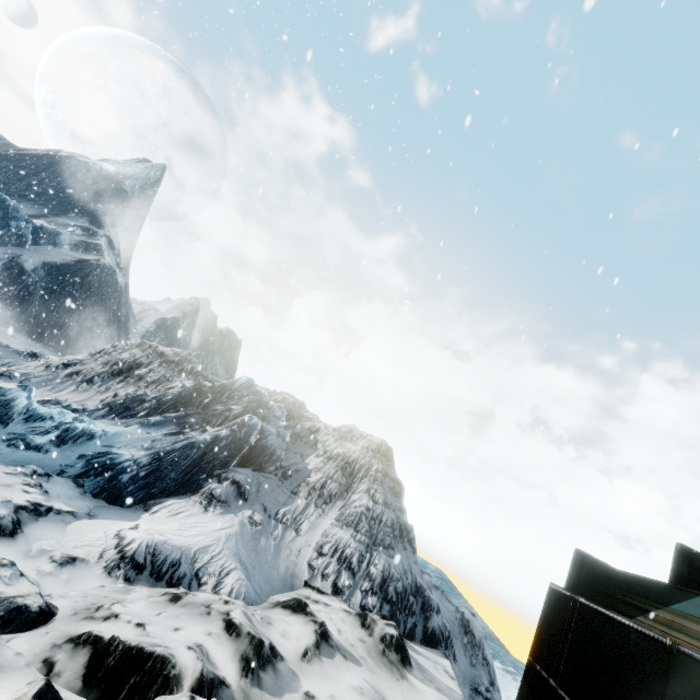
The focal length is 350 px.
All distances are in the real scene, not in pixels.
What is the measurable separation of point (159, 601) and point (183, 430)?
770 centimetres

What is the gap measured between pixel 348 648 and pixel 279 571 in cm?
308

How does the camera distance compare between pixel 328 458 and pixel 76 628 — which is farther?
pixel 328 458

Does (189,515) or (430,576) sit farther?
(430,576)

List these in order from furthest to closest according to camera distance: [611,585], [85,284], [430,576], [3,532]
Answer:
[85,284] → [430,576] → [611,585] → [3,532]

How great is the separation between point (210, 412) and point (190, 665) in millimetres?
10616

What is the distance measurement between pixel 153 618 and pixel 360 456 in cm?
927

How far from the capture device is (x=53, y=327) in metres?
32.3

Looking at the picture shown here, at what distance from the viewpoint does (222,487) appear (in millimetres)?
10531

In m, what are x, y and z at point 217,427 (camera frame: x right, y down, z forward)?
(-5.03, 2.92, 13.26)

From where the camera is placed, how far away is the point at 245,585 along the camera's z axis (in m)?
7.56

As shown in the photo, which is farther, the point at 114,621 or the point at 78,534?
the point at 78,534

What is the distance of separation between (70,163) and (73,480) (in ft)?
199

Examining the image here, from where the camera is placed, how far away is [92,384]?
1656cm

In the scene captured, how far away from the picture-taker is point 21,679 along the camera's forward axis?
3.55 metres

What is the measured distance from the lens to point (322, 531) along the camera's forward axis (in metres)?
10.9

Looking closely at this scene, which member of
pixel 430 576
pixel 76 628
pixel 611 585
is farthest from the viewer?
pixel 430 576

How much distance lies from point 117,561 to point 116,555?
0.14 metres

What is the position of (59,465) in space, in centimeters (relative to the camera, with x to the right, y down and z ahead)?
(-742, 295, 895)

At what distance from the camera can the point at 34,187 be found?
45219mm

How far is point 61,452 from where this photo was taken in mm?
9234

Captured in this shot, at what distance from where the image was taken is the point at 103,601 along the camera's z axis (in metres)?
5.41

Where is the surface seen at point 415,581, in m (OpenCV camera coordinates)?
(2.01, 7.16, 10.84)
